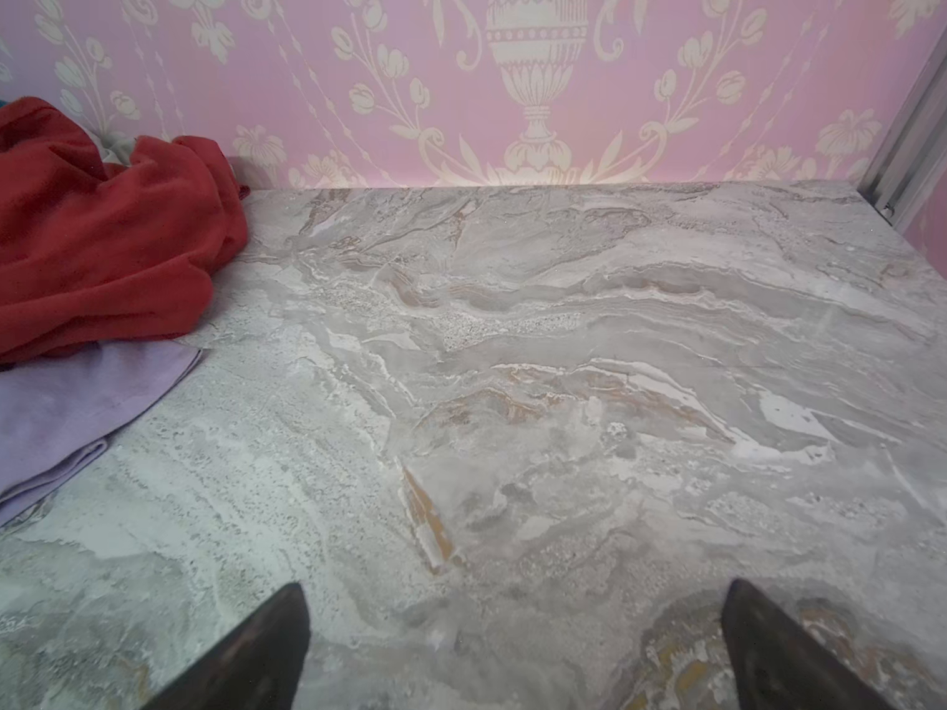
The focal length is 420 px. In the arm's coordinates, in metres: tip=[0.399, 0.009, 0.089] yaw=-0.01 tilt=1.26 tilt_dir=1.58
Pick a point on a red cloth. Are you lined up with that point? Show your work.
Red cloth: pixel (61, 253)
Going straight down, the gripper lands at: (517, 682)
Gap right in the picture: about -0.246 m
Gap up in the picture: about 0.175 m
Picture right, in the arm's axes = (cos(yaw), sin(yaw)) = (cos(-0.01), sin(-0.01)) = (1.000, -0.010)
Picture up, in the arm's axes = (-sin(yaw), cos(yaw)) = (0.010, 1.000)
Move = gap right * picture right + gap up * picture up = -0.246 * (1.000, -0.010) + 0.175 * (0.010, 1.000) = (-0.244, 0.177) m
Target = tip + move = (0.399, 0.009) + (-0.244, 0.177) = (0.155, 0.186) m
Distance to move = sqrt((-0.244)^2 + 0.177^2) = 0.301 m
Lined up (within 0.02 m)? 0.301 >= 0.02, so no
